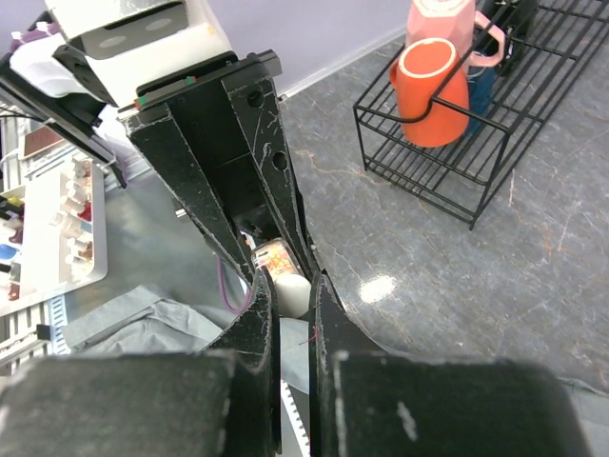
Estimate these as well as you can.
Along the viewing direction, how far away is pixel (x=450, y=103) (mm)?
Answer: 362 millimetres.
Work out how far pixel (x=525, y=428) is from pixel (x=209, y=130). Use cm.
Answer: 18.3 centimetres.
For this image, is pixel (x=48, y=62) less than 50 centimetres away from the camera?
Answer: Yes.
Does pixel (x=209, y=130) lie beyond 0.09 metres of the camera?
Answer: Yes.
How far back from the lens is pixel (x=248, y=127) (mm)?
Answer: 175 millimetres.
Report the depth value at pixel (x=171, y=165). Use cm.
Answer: 17.2 centimetres.
